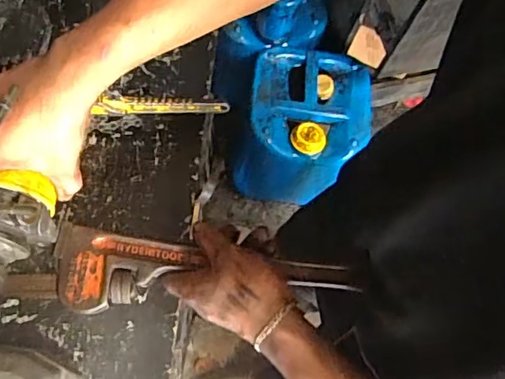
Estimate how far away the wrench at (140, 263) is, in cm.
48.5
